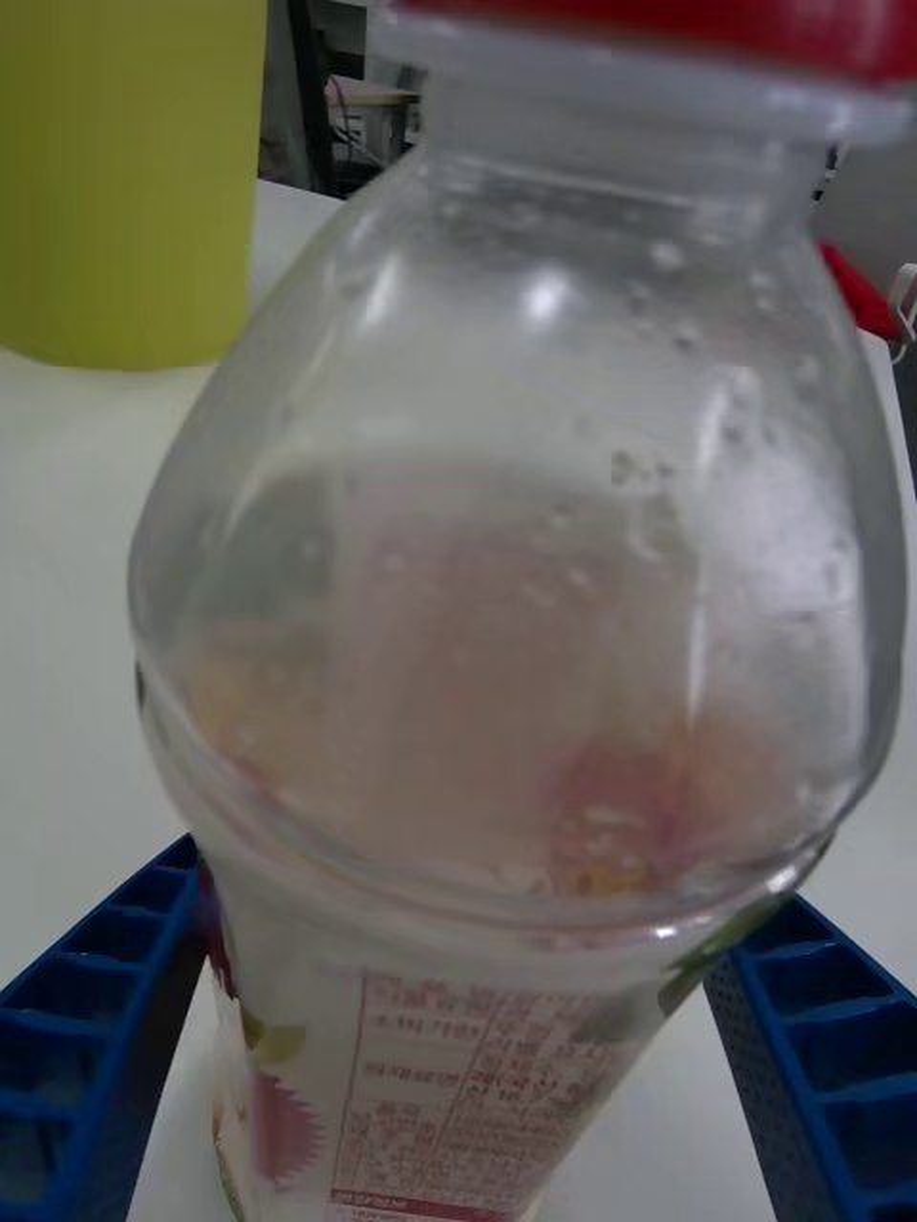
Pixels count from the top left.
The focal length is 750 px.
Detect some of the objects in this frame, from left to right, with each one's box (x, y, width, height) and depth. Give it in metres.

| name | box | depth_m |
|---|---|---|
| yellow-green cylindrical container | [0, 0, 267, 369] | 0.361 |
| red object | [821, 244, 81, 96] | 2.190 |

